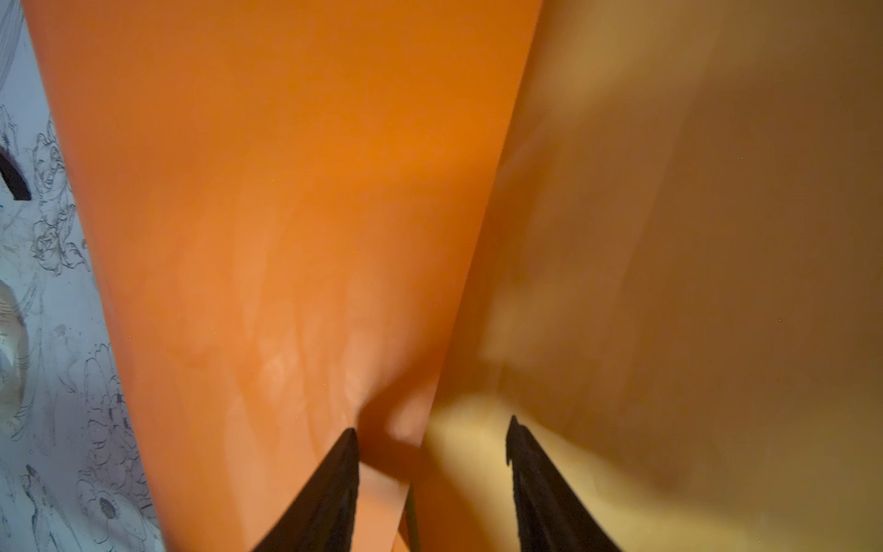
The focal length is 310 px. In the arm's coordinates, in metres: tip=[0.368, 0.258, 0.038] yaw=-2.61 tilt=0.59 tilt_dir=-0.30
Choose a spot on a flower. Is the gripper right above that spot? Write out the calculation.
Flower: pixel (117, 530)
Going straight down, the gripper lands at: (456, 409)
Error right in the image ≈ -0.268 m
Error up in the image ≈ -0.137 m
Image right, in the arm's axes = (cos(yaw), sin(yaw)) = (cos(-2.61), sin(-2.61)) = (-0.862, -0.507)
Image up, in the arm's axes = (-sin(yaw), cos(yaw)) = (0.507, -0.862)
Move = error right * image right + error up * image up = -0.268 * (-0.862, -0.507) + (-0.137) * (0.507, -0.862) = (0.162, 0.254) m
Target = tip + move = (0.368, 0.258) + (0.162, 0.254) = (0.530, 0.512) m
Distance to move = sqrt(0.162^2 + 0.254^2) = 0.301 m
Lined up (within 0.02 m)? 0.301 >= 0.02, so no
